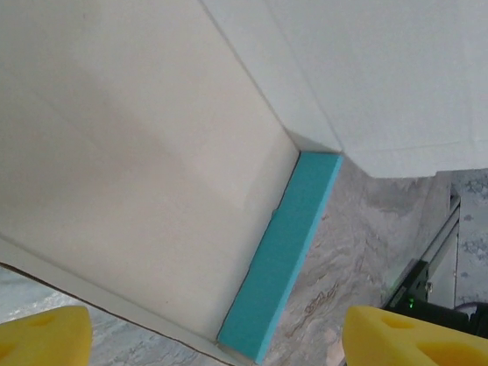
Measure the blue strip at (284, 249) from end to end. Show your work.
Physical span ≈ 12.6 cm
Edge pixels: (238, 351), (328, 154)
Apparent span = √((328 − 238)² + (351 − 154)²) = 217 px
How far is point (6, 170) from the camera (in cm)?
10.9
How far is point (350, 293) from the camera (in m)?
0.309
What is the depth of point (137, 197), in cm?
14.5
